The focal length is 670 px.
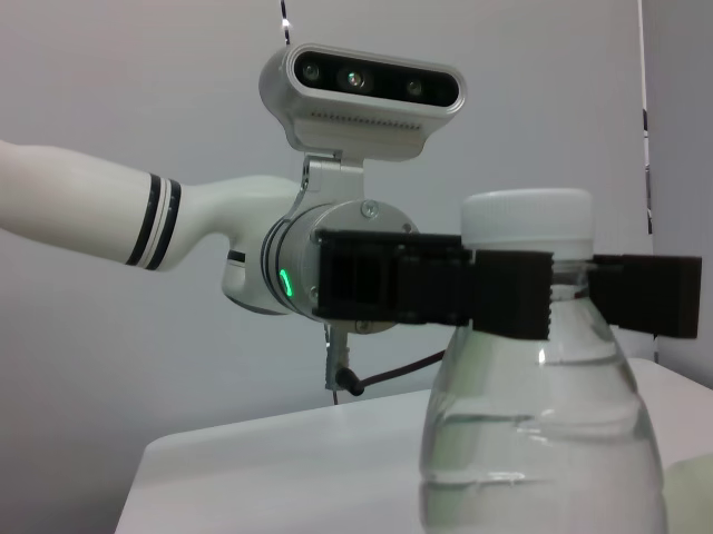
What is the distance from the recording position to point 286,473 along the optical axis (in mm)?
626

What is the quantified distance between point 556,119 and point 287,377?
0.433 m

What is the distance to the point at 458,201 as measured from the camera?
2.574 feet

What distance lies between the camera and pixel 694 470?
0.450 metres

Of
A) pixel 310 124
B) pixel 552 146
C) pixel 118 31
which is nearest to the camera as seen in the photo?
pixel 310 124

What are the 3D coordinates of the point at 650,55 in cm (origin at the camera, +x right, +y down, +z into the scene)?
(32.4, -24.3, 77.2)

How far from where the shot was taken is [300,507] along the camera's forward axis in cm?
56.1

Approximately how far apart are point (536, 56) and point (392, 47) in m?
0.164

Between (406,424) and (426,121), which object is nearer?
(426,121)

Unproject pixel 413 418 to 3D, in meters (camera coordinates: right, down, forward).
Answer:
(0.053, 0.159, 0.718)

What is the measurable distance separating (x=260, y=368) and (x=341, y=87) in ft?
1.852

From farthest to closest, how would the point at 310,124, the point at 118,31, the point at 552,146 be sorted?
the point at 552,146 > the point at 118,31 > the point at 310,124

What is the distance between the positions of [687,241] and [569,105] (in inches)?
7.94

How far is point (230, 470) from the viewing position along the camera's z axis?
2.124ft

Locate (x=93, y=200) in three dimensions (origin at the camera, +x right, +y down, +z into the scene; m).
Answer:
(-0.143, -0.036, 0.360)

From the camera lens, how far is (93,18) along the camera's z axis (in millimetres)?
695

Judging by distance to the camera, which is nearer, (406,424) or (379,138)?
(379,138)

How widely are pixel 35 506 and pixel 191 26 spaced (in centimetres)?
56.1

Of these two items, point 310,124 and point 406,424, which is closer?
point 310,124

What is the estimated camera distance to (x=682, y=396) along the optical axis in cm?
69.9

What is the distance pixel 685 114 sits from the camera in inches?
28.50

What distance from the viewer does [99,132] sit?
0.715 m

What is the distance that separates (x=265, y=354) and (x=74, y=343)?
208mm
